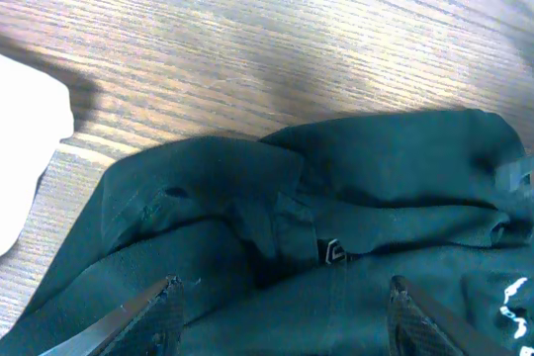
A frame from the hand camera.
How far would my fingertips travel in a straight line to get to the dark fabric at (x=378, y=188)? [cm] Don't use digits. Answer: fifteen centimetres
